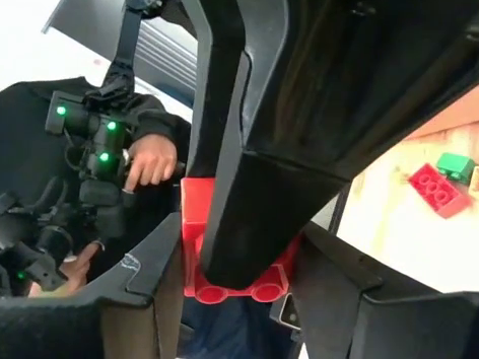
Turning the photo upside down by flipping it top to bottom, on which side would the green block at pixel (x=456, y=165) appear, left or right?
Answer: right
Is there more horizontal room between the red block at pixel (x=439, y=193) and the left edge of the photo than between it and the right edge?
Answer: yes
